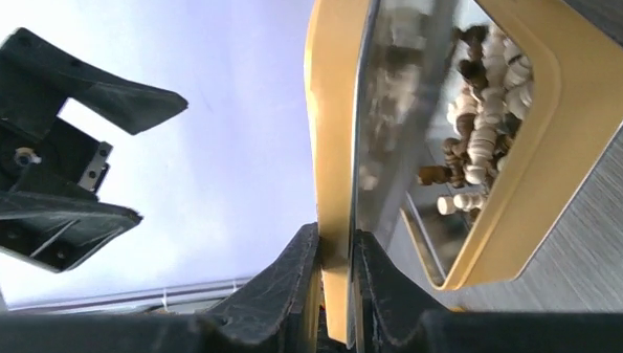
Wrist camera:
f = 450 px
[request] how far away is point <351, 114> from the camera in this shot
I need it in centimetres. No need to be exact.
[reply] 12
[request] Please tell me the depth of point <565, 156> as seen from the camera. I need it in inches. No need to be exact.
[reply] 9
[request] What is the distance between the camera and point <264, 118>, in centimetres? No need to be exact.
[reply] 68
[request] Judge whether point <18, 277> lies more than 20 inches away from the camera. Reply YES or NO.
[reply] YES
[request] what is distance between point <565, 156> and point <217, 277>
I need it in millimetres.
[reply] 793
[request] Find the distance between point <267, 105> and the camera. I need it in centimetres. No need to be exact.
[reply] 67
